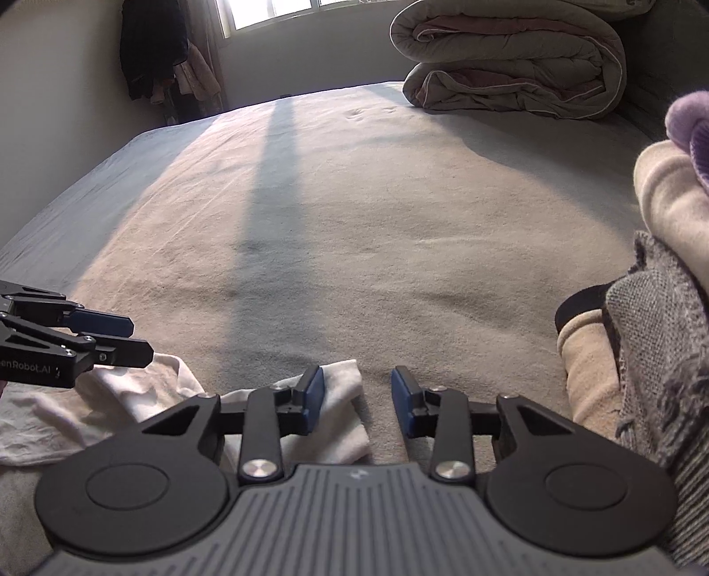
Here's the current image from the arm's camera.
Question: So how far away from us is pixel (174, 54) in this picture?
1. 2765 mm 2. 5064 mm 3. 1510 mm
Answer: 3

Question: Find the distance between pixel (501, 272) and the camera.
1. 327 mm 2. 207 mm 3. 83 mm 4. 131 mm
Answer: 2

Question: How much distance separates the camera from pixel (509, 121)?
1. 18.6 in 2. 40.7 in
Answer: 1

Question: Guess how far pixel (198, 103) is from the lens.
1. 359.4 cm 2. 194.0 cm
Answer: 2

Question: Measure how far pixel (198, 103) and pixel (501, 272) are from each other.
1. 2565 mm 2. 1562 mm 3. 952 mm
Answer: 1

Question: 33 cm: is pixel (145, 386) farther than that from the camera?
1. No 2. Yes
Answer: 1

